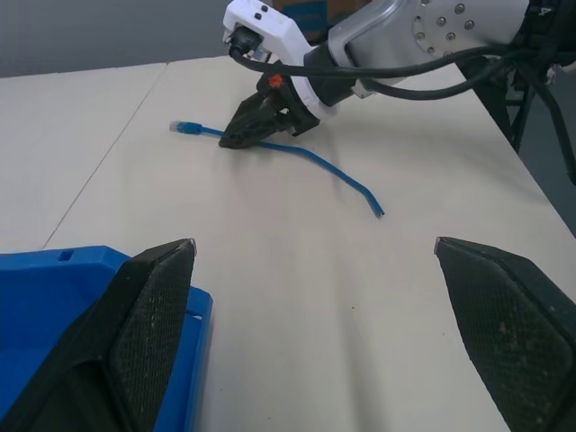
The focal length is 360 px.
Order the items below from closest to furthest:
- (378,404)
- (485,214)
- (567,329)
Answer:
(567,329)
(378,404)
(485,214)

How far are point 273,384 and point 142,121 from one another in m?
0.36

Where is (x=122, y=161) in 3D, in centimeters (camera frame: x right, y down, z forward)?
(-18.1, -6.1, 38.6)

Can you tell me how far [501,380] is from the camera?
0.07 meters

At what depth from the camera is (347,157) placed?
33.9 centimetres

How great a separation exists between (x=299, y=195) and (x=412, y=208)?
3.74 inches

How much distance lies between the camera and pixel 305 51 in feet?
0.97

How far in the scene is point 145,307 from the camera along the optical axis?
2.69 inches

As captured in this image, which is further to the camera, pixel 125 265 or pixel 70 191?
pixel 70 191

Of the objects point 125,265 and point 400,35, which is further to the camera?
point 400,35

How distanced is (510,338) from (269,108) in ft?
0.92

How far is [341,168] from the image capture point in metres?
0.33

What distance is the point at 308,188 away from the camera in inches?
12.44

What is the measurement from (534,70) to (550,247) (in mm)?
124

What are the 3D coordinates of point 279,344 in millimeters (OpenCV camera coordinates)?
(-5, 80, 223)

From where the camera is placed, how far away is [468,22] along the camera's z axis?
0.774ft

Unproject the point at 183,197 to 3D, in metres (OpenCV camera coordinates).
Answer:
(-0.097, -0.018, 0.329)

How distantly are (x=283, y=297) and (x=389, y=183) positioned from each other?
141 mm

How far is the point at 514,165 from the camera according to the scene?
0.31 meters

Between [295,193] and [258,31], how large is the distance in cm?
13.4

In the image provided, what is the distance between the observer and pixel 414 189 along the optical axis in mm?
302

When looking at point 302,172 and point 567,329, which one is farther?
point 302,172

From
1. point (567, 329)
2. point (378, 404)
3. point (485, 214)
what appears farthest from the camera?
point (485, 214)
